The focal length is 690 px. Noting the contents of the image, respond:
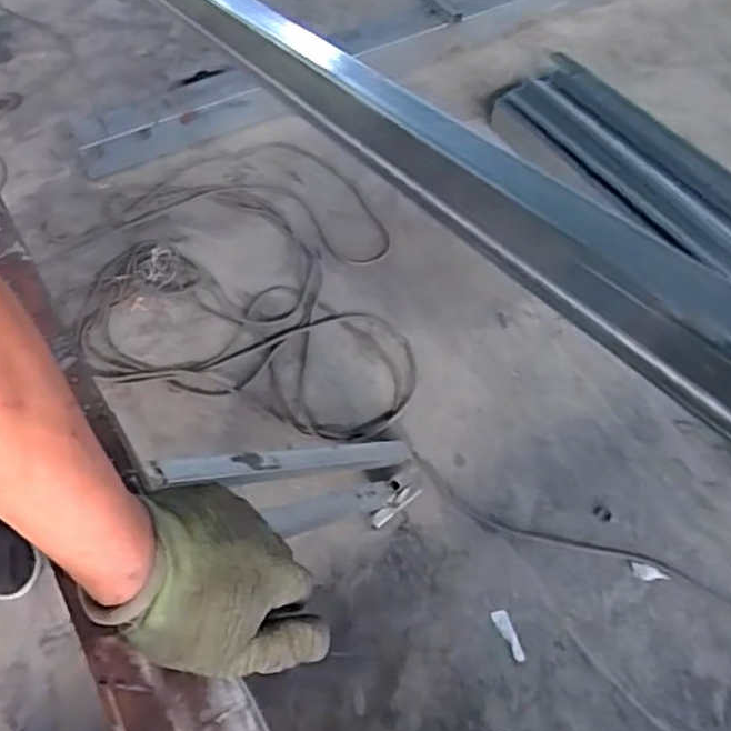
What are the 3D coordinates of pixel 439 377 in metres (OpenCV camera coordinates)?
(0.130, 0.017, 1.304)

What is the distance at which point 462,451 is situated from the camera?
4.031 feet

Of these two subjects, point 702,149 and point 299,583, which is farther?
point 702,149

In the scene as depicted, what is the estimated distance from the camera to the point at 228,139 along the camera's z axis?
1.611m

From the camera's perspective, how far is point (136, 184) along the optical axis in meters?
1.500

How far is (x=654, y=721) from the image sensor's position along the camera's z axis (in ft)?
3.396

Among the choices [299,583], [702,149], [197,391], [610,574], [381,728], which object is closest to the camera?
[299,583]

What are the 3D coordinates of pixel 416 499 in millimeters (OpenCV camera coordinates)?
(76, 213, 1163)

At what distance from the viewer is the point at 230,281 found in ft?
4.586

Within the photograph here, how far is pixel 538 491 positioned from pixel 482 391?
0.200 meters

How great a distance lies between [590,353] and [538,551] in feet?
1.272

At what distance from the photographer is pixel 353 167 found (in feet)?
4.873

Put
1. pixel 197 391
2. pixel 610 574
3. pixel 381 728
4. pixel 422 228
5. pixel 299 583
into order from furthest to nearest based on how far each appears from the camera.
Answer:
pixel 422 228 → pixel 197 391 → pixel 610 574 → pixel 381 728 → pixel 299 583

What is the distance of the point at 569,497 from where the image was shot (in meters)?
1.190

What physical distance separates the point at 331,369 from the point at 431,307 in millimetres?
228

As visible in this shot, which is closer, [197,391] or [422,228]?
[197,391]

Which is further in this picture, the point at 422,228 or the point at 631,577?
the point at 422,228

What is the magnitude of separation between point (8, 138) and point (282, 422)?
1.062 meters

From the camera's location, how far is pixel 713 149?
1.594 meters

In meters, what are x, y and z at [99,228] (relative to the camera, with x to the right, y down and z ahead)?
(-0.597, -0.308, 1.458)

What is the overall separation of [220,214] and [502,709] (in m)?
1.052

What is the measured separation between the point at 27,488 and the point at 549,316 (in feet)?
3.811

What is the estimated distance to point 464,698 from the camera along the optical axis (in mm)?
1033
